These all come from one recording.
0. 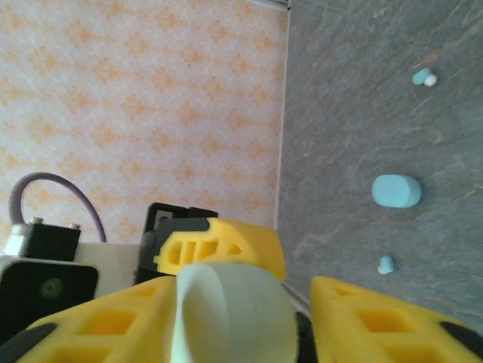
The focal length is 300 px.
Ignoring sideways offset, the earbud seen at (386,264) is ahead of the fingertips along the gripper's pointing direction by 0.228 meters.
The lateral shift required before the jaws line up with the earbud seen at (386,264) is 0.185 meters right.
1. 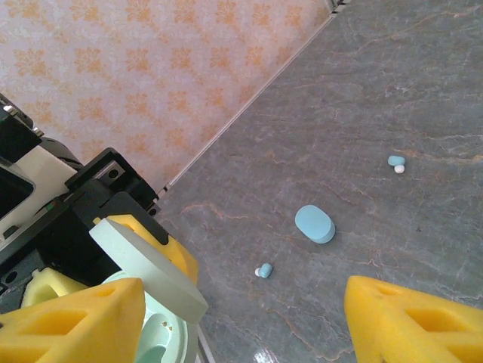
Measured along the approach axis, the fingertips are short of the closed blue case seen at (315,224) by 0.267 meters.
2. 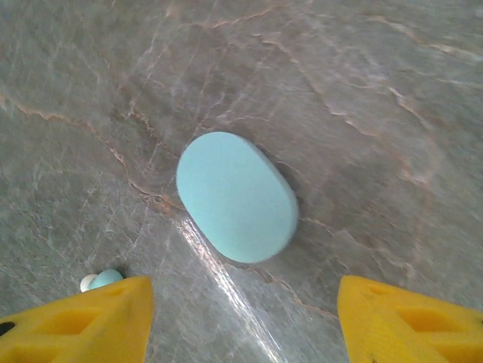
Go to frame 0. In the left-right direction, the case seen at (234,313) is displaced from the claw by 0.003 meters left.
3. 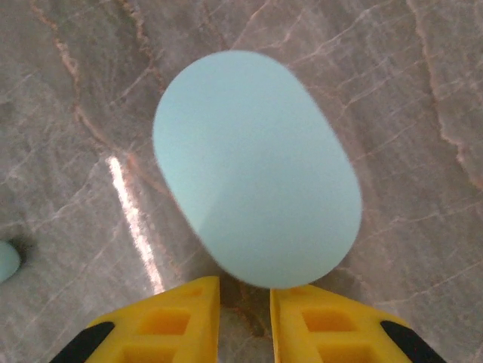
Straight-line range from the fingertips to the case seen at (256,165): 0.047 meters.
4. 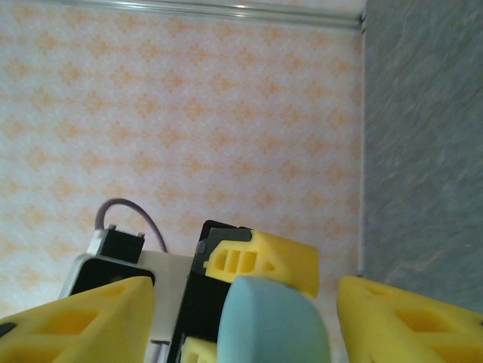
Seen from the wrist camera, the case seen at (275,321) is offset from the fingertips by 0.009 meters right.
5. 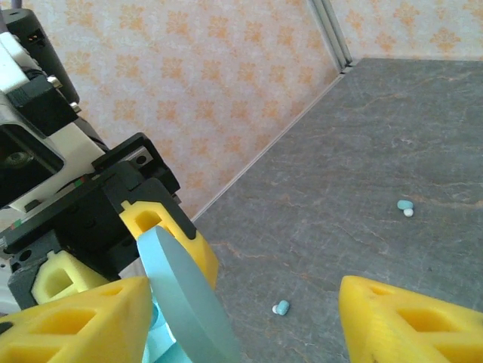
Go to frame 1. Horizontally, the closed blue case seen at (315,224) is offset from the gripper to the right.
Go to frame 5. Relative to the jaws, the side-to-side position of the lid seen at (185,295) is 0.018 meters left.
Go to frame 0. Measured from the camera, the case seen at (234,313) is 0.076 meters away.
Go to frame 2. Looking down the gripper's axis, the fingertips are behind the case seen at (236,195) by 0.037 meters.
